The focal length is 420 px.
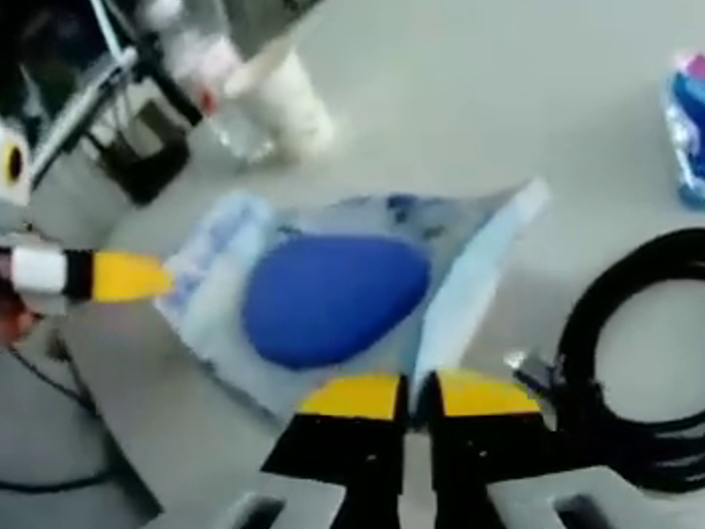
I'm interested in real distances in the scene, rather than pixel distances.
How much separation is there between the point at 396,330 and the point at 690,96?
0.579 ft

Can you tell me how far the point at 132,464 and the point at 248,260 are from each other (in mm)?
172

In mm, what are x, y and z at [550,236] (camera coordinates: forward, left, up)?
(186, -93, 11)

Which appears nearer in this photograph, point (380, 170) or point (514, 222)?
point (514, 222)

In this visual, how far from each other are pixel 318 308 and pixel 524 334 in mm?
91

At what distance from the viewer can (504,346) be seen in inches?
6.72

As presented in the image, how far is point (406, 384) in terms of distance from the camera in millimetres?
107

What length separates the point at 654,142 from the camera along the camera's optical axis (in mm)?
176

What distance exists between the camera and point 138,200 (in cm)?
47.9

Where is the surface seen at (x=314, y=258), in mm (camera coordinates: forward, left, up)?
(217, 19, 3)

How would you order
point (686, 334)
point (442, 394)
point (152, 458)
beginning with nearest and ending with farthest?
1. point (442, 394)
2. point (686, 334)
3. point (152, 458)

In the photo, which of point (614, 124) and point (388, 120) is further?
point (388, 120)

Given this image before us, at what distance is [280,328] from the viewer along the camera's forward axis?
0.199 m

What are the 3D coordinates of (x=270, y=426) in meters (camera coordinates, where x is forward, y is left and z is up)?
(0.209, 0.044, -0.086)

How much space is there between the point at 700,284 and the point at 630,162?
80mm

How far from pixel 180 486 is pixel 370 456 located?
20.0 cm

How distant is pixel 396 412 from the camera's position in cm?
9.1

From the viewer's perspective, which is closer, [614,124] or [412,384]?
[412,384]

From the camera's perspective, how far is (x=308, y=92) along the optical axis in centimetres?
30.6

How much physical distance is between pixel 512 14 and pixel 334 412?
0.373 meters

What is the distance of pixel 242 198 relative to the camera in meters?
0.255

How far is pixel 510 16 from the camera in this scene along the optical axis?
0.316m

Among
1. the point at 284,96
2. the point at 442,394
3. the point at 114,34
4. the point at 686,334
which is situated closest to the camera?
the point at 442,394
